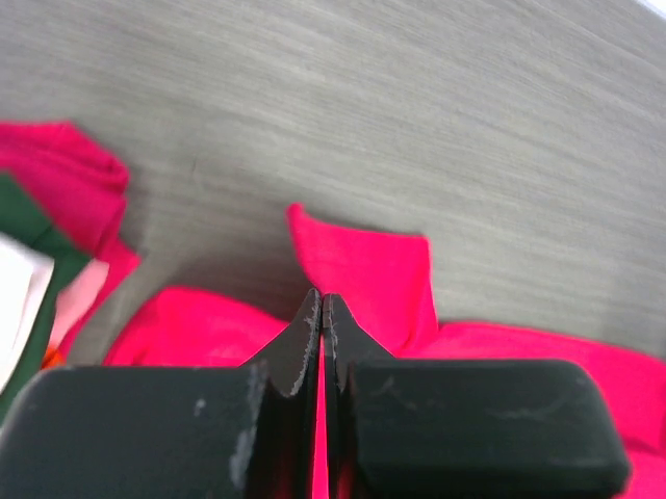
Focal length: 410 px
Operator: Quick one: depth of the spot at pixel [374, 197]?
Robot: Approximately 11 in.
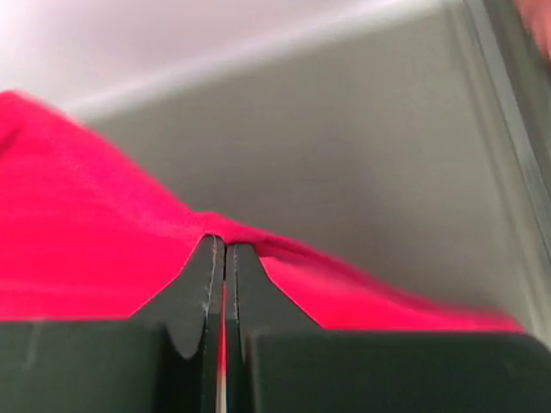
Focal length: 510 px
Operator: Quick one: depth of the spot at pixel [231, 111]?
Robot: Approximately 25 in.
